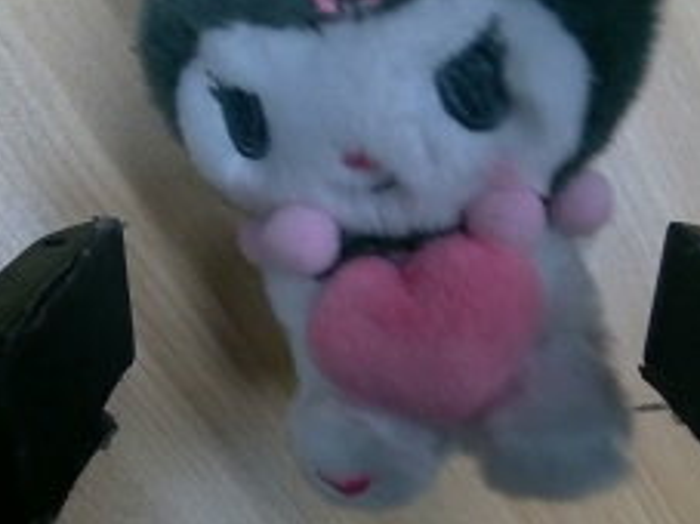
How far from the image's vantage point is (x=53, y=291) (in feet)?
0.25

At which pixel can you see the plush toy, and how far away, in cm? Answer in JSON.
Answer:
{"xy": [405, 174], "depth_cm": 8.8}

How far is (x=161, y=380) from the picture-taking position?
0.14m

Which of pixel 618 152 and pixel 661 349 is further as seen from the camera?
pixel 618 152

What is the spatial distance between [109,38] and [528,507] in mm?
139

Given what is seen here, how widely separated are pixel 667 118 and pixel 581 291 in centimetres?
8.3

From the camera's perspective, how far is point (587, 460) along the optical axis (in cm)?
9.9

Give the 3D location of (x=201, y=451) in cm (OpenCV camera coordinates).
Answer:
(-3.2, 4.0, 14.3)

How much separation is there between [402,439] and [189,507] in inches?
2.73

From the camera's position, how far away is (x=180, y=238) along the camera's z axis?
5.14 inches

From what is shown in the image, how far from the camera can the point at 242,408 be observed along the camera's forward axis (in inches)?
5.61

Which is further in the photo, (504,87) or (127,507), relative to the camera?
(127,507)

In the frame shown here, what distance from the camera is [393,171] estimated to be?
88 millimetres

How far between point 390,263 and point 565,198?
0.03 m

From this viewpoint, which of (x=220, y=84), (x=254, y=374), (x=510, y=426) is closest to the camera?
(x=220, y=84)

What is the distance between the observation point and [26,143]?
0.12 m

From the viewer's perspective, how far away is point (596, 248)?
0.493ft

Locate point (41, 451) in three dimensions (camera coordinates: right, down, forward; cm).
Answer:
(-3.3, 2.0, 7.1)
